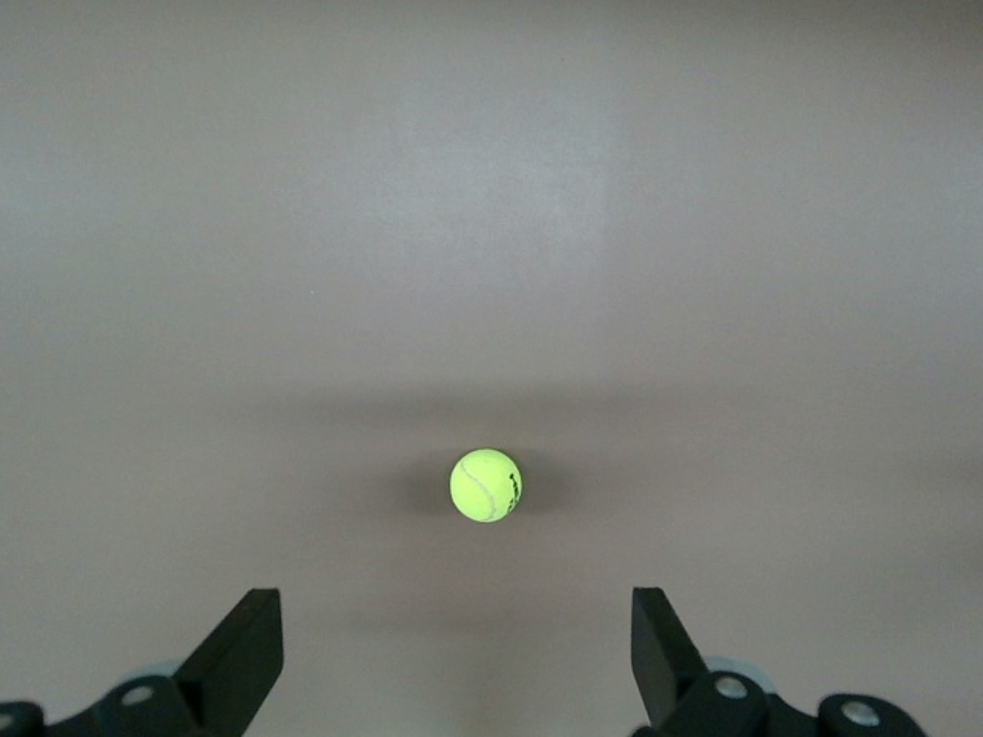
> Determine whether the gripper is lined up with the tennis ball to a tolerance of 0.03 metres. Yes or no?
No.
